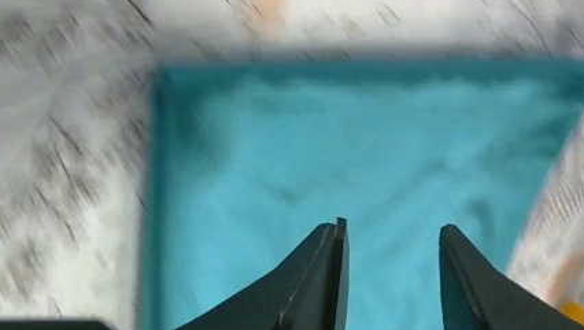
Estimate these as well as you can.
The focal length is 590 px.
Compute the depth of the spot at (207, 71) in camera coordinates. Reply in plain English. Roughly 0.163 meters from the viewpoint.
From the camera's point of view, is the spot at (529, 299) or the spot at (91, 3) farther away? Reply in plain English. My answer is the spot at (91, 3).
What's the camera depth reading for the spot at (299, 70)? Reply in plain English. It's about 0.183 meters away.
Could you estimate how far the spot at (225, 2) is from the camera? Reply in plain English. It's 0.159 meters away.
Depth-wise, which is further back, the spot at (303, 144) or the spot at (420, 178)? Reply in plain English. The spot at (420, 178), by depth.
